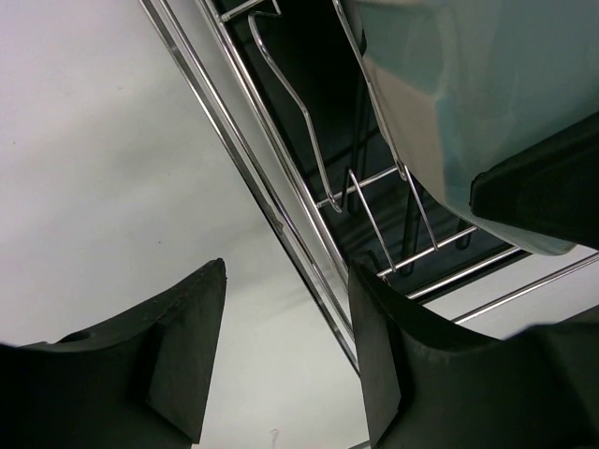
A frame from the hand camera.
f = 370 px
What depth does the camera see the surface at column 51, row 294 at? Reply in plain English.
The estimated depth of the surface at column 51, row 294 from the camera is 10.9 inches.
Tell me the distance from the viewpoint to the surface at column 333, row 427. Reply in plain English.
The surface at column 333, row 427 has a depth from the camera of 14.2 inches.
From this vantage point, how far off is the plate at column 468, row 84? Reply in plain English.
The depth of the plate at column 468, row 84 is 3.4 inches.
